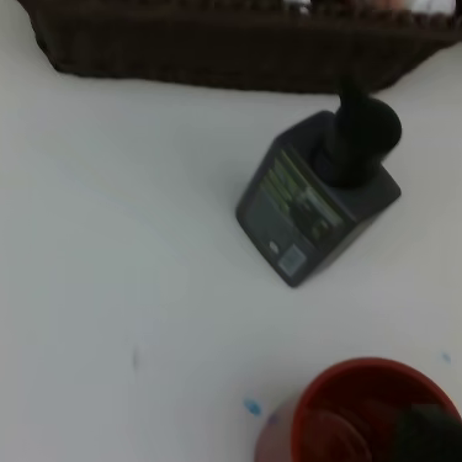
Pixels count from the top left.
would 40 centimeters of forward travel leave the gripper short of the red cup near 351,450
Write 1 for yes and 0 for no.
0
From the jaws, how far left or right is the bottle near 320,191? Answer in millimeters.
Right by 83 millimeters.
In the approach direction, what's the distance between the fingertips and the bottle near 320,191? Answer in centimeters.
23.5 centimeters.
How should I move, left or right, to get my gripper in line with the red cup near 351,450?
Right.
